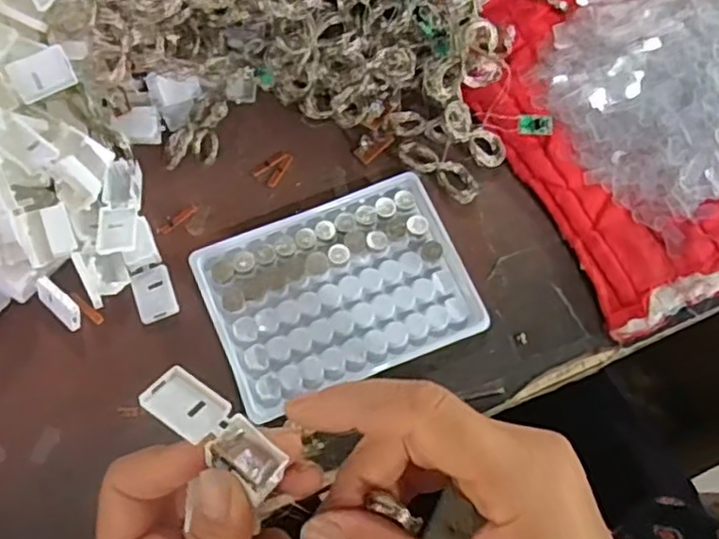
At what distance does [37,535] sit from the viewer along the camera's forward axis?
0.298 m

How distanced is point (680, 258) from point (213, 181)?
0.257 m

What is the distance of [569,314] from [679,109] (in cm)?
13.5

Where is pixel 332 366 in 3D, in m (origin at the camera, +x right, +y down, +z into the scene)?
(-0.014, 0.048, 0.332)

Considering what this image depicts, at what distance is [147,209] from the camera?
351 mm

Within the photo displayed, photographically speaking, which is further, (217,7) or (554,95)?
(554,95)

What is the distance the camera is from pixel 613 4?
41.0cm

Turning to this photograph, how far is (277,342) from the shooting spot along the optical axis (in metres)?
0.334

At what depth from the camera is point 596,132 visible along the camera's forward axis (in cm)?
38.1

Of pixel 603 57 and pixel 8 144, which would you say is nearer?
pixel 8 144

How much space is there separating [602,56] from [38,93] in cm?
30.7

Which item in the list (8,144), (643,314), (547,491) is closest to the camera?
(547,491)

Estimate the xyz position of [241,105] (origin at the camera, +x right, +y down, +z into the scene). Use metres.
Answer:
(-0.067, -0.094, 0.376)

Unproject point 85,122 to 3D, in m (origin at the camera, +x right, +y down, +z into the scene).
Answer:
(-0.146, -0.078, 0.345)

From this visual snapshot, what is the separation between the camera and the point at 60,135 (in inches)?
12.85

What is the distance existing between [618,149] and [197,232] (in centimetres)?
23.8

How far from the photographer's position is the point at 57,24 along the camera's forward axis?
1.033 ft

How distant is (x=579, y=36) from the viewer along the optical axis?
40.2 centimetres

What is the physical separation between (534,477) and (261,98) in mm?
264

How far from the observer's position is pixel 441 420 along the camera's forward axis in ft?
0.668

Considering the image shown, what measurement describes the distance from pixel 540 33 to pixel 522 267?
14.8 cm

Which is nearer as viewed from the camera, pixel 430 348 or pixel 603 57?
pixel 430 348

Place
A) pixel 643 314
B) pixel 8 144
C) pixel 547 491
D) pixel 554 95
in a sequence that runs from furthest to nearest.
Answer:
pixel 554 95 > pixel 643 314 > pixel 8 144 > pixel 547 491
